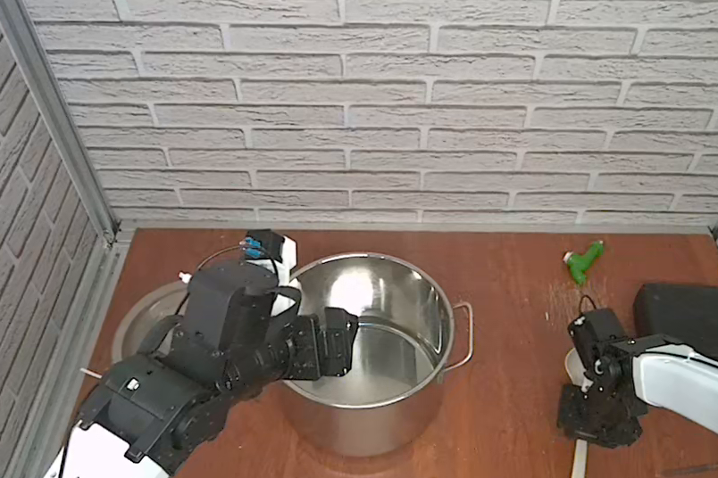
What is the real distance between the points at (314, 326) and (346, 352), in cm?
4.2
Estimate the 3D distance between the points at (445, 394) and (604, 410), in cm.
26.5
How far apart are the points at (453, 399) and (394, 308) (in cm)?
17.5
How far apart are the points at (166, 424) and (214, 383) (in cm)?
5.8
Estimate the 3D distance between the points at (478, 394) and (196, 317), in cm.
60.4
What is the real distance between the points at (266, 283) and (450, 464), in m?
0.523
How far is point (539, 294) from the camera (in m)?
1.136
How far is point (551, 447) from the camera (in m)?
0.956
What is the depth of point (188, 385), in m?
0.483
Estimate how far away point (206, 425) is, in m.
0.490
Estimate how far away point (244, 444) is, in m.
0.949
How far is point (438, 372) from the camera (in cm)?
83.8
